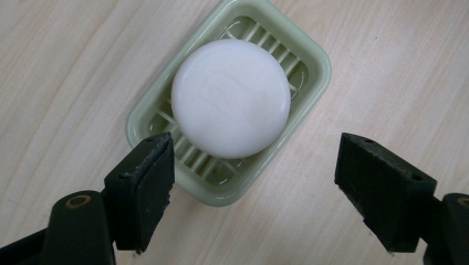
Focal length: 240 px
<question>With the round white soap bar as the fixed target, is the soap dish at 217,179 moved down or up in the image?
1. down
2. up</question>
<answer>2</answer>
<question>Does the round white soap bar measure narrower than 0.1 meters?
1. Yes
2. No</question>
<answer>1</answer>
